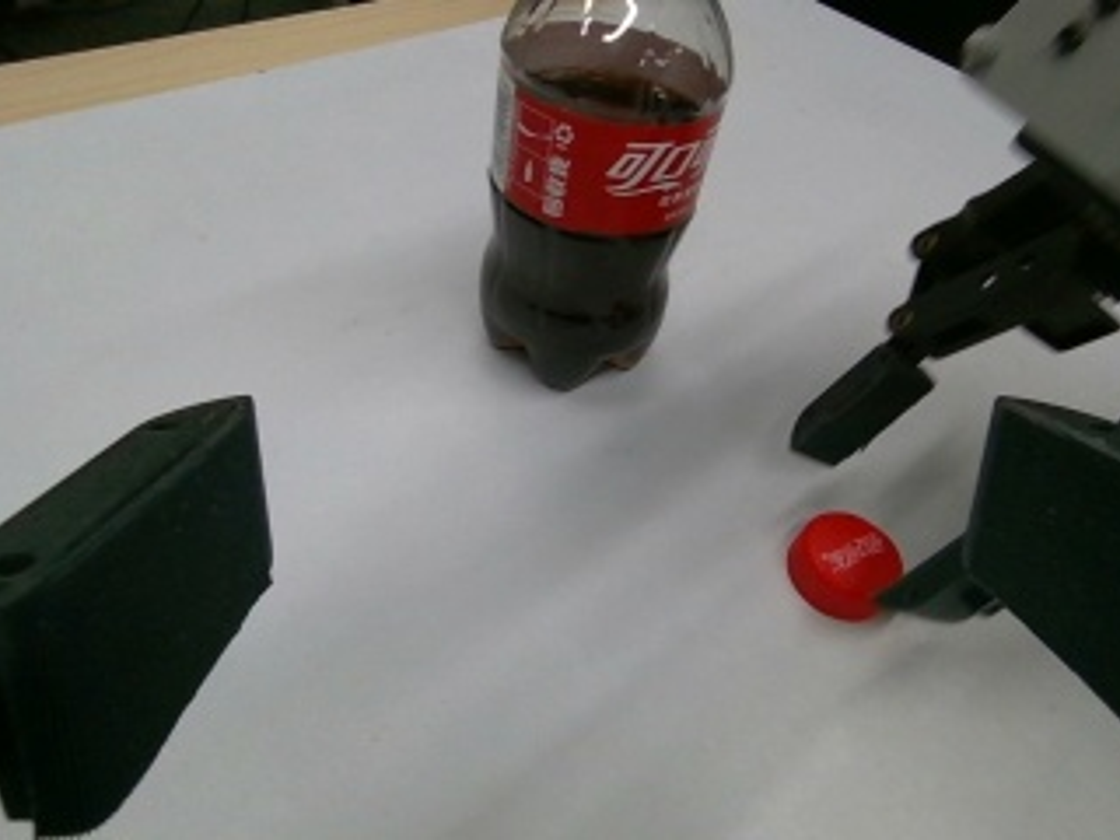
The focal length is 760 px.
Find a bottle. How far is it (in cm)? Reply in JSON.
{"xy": [614, 64], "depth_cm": 18.2}
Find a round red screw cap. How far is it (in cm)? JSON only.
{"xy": [841, 551], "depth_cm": 21.6}
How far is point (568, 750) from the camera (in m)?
0.178
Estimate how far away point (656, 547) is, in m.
0.219
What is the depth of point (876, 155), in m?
0.400
